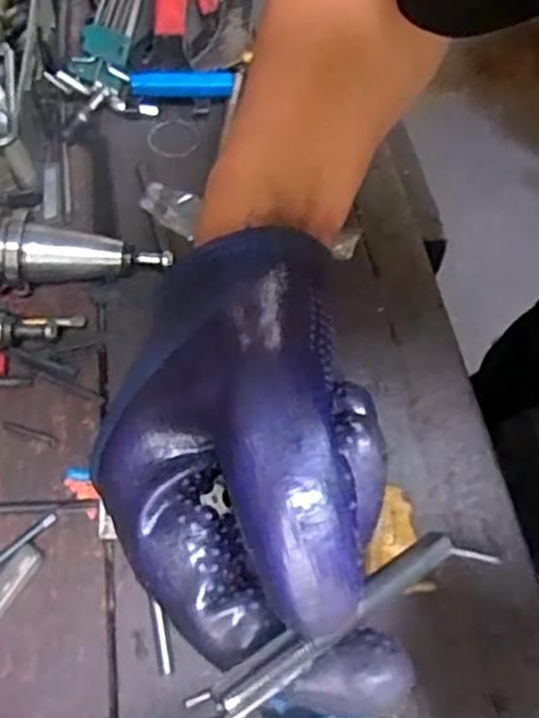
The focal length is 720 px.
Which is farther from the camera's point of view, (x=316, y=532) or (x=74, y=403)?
(x=74, y=403)

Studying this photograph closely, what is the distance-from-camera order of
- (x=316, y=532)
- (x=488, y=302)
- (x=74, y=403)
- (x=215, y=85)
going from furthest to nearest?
1. (x=488, y=302)
2. (x=215, y=85)
3. (x=74, y=403)
4. (x=316, y=532)

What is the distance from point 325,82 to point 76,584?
1.030 ft

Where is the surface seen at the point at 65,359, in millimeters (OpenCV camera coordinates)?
(-138, 0, 488)

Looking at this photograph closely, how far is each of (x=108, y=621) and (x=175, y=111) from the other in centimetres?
38.7

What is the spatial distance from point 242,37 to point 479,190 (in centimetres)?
97.7

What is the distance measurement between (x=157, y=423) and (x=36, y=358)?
0.306 metres

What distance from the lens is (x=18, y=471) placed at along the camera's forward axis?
46.5 centimetres

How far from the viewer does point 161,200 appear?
544mm

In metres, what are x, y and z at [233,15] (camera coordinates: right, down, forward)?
(-0.031, -0.314, 0.624)

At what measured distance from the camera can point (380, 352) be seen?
1.654 ft

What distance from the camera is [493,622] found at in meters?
0.435

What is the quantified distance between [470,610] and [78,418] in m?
0.255

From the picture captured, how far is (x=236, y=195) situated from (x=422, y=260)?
1.002 feet

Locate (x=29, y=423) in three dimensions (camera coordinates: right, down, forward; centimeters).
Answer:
(-15.7, 4.1, 47.7)

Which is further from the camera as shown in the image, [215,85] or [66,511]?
[215,85]

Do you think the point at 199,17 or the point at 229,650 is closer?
the point at 229,650

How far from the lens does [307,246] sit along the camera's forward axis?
0.776 ft

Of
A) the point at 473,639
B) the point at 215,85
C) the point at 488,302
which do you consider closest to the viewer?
the point at 473,639

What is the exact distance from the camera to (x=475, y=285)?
58.84 inches

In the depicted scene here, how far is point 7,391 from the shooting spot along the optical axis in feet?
1.591

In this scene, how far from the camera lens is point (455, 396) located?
0.489 meters

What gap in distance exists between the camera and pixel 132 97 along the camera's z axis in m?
0.573
